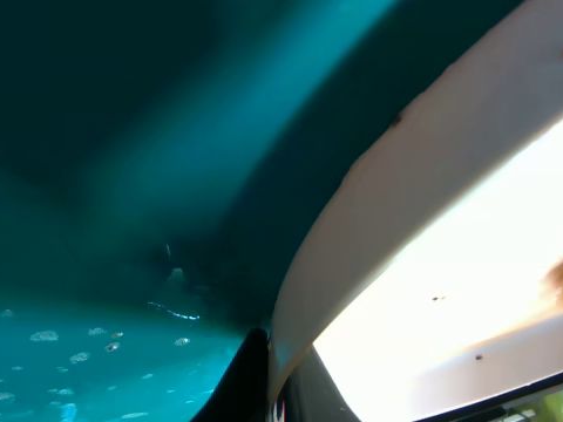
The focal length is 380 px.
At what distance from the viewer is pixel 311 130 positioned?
0.220 feet

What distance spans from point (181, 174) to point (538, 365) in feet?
0.545

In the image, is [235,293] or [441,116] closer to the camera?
[441,116]

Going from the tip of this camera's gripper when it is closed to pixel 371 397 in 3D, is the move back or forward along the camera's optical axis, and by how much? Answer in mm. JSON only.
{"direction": "forward", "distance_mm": 50}

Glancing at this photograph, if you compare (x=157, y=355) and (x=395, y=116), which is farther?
(x=157, y=355)

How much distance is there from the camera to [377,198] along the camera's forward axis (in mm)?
65

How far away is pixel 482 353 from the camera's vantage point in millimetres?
154

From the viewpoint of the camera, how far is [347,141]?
0.070m

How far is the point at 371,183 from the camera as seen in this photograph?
6.7cm

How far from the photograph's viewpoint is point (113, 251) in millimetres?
70

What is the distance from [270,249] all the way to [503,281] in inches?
3.23

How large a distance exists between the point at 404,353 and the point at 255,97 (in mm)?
113

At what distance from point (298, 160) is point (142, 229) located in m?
0.032

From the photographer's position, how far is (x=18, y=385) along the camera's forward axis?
0.085 meters

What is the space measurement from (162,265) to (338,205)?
3.7 cm

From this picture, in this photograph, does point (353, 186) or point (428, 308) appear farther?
point (428, 308)

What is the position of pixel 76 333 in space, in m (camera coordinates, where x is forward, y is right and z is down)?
(0.079, -0.043, 0.026)

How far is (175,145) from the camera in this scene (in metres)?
0.062

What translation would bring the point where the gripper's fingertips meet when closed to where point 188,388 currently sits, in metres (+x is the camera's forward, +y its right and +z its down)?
(0.017, -0.025, 0.019)

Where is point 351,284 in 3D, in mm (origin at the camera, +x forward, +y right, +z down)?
(63, 11, 12)

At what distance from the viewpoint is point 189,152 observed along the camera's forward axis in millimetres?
64

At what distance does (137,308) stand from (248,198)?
3.5 cm

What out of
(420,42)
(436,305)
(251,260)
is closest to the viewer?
(420,42)

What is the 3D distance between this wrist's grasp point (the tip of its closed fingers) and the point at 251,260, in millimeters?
26

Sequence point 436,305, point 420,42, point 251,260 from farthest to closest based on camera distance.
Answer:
point 436,305 → point 251,260 → point 420,42

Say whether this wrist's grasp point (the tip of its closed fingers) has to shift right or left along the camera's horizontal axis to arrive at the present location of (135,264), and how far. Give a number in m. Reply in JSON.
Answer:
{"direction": "left", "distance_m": 0.026}

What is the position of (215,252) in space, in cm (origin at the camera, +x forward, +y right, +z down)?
(7.9, -1.4, 0.9)
